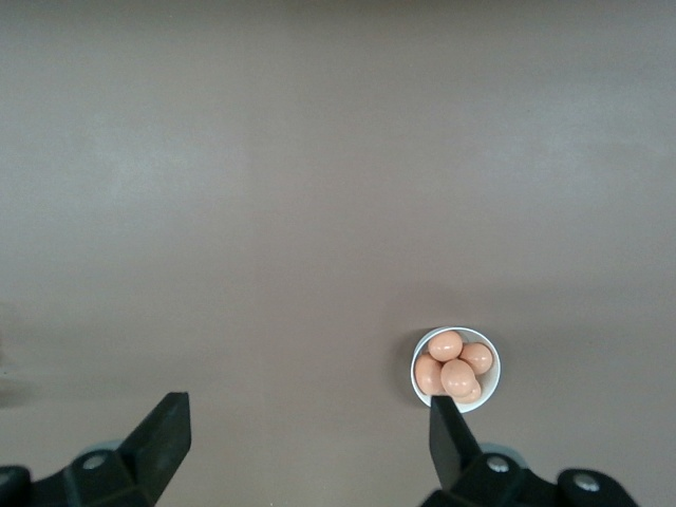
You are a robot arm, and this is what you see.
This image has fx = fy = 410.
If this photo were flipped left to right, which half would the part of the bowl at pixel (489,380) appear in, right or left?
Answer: Left
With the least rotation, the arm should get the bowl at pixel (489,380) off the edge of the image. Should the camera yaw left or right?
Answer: Left
